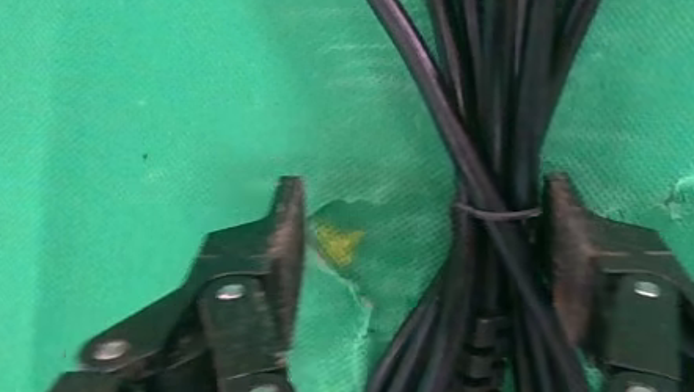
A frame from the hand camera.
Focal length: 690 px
<question>From where this photo was taken, how far away is point 14,251? Answer in cm. Roughly is fine.</question>
<answer>23 centimeters</answer>
<question>Is point 368,57 at less than 30 centimeters from the camera? (Y/N)</question>
<answer>Y</answer>
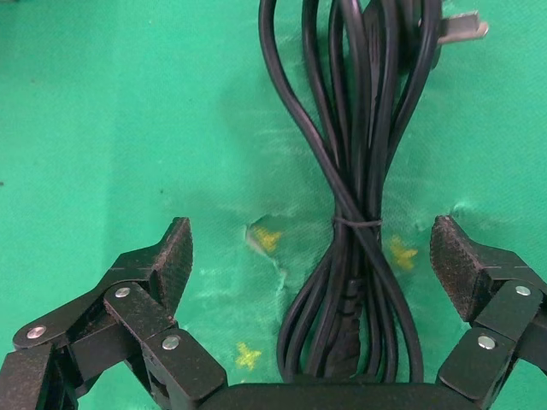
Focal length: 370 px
<question>From where this photo was taken, how far away is the plug located at 455,30? Answer in cm. Roughly is fine.</question>
<answer>15 centimeters</answer>
<question>Is point 198,228 at less than 9 centimeters from the camera? (Y/N)</question>
<answer>N</answer>
